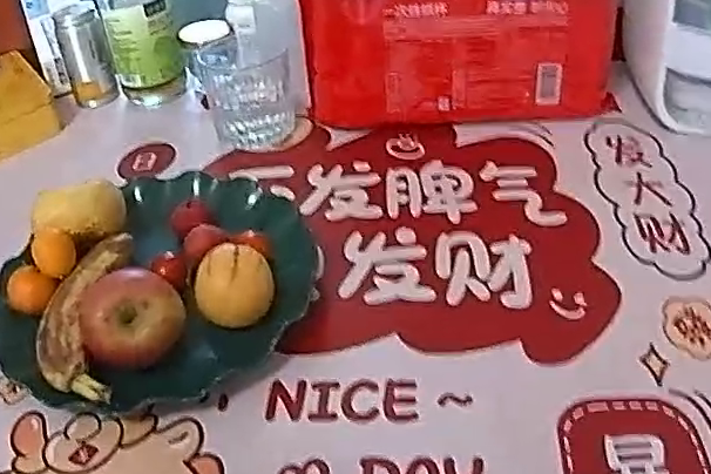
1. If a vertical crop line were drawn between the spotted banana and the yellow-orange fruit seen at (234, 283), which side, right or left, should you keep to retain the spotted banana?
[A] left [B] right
A
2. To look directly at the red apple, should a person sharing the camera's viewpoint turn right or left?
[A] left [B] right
A
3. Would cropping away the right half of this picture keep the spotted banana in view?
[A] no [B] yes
B
